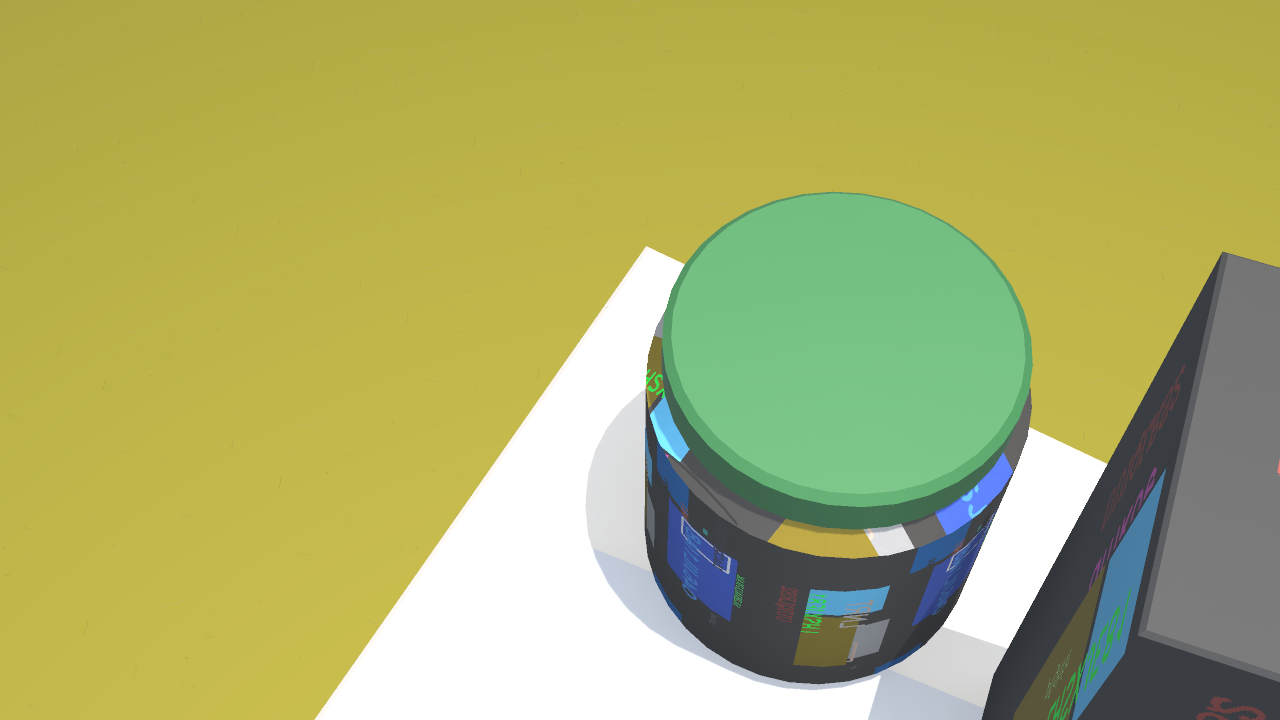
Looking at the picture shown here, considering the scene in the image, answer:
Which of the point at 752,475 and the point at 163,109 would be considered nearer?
the point at 752,475

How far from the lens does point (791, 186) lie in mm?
1402

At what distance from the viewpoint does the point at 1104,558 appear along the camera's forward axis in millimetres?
280

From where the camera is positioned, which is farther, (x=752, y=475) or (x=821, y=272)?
(x=821, y=272)

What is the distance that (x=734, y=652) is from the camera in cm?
41.0

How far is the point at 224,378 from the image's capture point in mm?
1302

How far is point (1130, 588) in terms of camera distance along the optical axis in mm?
241

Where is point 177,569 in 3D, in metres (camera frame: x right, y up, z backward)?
(-0.349, -0.158, -1.215)

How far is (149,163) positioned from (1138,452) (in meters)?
1.262

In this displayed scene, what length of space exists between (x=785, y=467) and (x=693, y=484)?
2.7 centimetres

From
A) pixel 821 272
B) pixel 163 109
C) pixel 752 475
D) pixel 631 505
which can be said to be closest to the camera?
pixel 752 475

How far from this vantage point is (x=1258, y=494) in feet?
0.763

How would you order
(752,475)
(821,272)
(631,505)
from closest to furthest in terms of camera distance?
(752,475)
(821,272)
(631,505)

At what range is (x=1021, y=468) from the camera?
17.90 inches

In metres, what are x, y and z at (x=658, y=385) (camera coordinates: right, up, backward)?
(0.004, -0.006, -0.366)

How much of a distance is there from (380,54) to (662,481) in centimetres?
117.4

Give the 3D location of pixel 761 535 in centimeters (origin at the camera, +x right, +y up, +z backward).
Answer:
(2.6, -3.8, -34.9)

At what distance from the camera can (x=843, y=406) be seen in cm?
34.3

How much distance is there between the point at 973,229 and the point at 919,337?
105.6cm

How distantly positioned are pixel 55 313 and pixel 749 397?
43.82 inches

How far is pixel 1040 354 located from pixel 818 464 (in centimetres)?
102.0

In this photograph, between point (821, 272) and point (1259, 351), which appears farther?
point (821, 272)

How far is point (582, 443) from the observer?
0.459 meters
